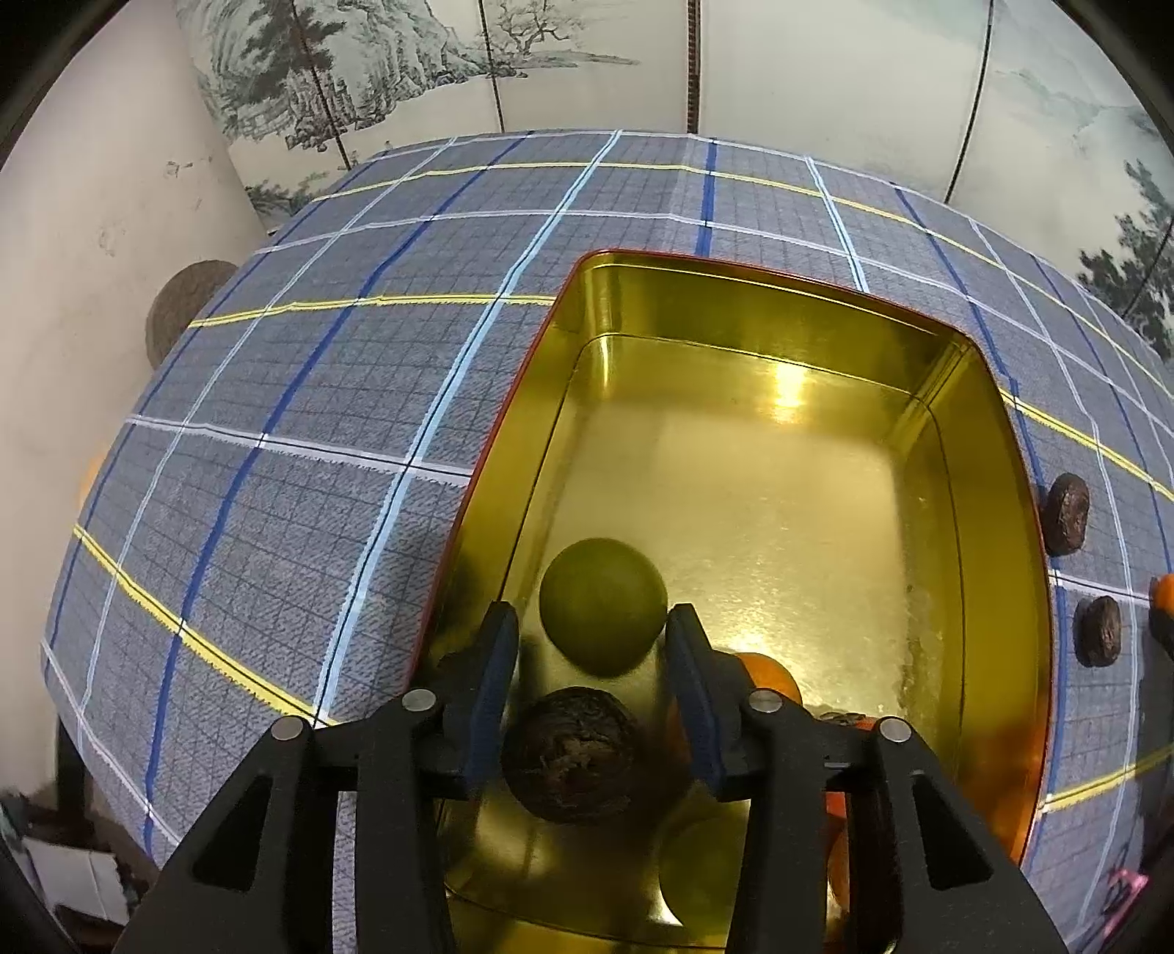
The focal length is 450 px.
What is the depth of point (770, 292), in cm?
15.5
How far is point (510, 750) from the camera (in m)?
0.104
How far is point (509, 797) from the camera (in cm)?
11.5
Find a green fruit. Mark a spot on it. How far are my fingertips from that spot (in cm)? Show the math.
Where the fingertips would meet: at (587, 613), depth ≈ 13.1 cm
Green fruit: at (601, 597), depth ≈ 9.7 cm
Forward = object depth - fingertip depth = 9.7 - 13.1 = -3.4 cm
Right of the fingertips ≈ 0.3 cm
Down from the fingertips ≈ -1.3 cm
Straight-line distance = sqrt(forward^2 + right^2 + down^2) = sqrt((-3.4)^2 + 0.3^2 + (-1.3)^2) = 3.7 cm
